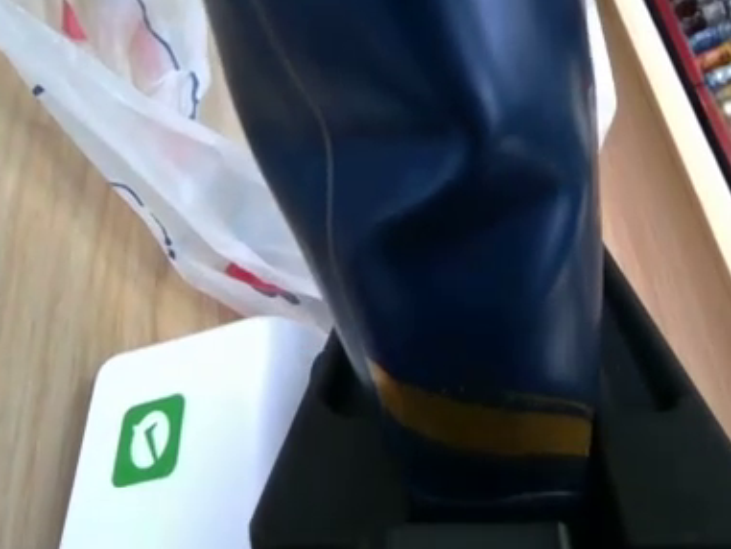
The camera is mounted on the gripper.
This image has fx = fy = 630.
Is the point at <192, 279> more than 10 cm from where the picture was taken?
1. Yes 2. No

1

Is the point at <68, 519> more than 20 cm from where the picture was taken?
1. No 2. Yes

1

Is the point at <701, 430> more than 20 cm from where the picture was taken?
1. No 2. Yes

1

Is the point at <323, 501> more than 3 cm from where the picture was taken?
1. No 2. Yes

2

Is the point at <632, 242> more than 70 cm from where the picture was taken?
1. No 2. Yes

1

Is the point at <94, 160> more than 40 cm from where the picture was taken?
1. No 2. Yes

1

